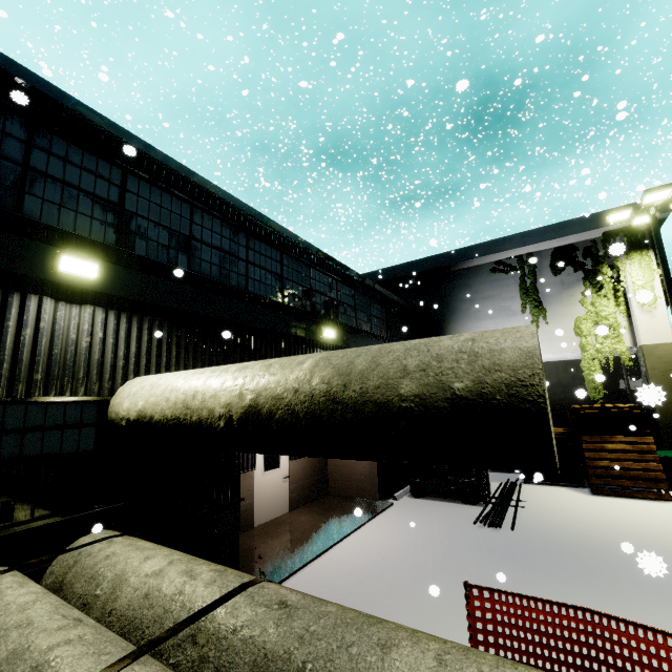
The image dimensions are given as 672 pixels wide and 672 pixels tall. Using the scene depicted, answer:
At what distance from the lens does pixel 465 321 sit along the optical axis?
687 inches

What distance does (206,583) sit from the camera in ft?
9.68

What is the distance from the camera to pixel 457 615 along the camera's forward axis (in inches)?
207

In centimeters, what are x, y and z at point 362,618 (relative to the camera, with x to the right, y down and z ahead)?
(19, 201, 238)

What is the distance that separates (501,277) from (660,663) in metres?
16.0

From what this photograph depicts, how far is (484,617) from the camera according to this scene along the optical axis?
376 cm

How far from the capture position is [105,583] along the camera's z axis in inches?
130

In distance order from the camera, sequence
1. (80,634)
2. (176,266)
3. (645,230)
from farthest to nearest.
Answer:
(645,230), (176,266), (80,634)

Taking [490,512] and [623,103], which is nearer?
[623,103]

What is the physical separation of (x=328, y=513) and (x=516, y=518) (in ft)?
17.1

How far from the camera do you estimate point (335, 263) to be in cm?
1061

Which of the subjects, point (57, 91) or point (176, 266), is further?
point (176, 266)

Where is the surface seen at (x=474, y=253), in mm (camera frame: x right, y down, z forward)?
(6877, -4105, 16734)

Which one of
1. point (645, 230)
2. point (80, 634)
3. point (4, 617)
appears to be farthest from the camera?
point (645, 230)

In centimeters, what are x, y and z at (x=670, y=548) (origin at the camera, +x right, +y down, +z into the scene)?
(715, 454, 718)

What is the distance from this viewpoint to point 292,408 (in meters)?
3.03

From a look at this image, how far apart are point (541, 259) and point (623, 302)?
3714mm

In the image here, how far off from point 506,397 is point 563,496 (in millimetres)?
12102

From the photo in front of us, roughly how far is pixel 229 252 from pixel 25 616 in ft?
20.2

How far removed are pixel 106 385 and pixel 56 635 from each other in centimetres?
312

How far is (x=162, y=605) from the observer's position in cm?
286

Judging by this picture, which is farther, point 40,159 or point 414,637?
point 40,159

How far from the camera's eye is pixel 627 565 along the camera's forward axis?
21.5 ft
